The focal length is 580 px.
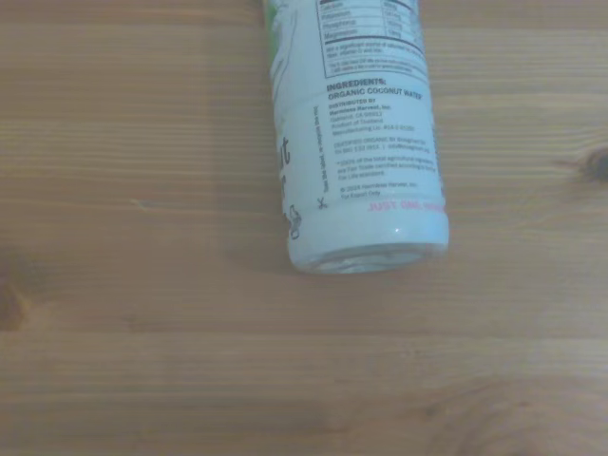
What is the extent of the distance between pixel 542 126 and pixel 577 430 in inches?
4.92

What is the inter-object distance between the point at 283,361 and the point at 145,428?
0.060 m

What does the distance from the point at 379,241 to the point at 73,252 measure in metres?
0.130

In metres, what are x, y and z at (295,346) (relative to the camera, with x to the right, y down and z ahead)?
(-0.003, 0.047, 0.236)

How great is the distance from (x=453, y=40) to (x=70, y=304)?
0.654 ft

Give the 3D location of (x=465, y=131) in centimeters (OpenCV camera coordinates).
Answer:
(7.0, -4.3, 25.2)

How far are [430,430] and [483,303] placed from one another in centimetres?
5.5

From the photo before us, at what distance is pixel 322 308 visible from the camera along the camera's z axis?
9.41 inches

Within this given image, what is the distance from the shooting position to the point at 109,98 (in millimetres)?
258

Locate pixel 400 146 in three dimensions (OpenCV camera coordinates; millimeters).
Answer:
(35, -30, 210)

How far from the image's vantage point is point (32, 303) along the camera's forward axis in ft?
0.793

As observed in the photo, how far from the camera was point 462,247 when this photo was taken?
0.243 meters

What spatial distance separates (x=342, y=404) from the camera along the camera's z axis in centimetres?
23.2

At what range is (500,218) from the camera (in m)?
0.245

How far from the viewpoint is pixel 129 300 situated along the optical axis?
0.791 ft

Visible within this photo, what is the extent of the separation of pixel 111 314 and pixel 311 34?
13.7 cm

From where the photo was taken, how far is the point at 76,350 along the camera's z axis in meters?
0.238

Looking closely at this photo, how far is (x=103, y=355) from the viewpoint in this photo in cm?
23.7
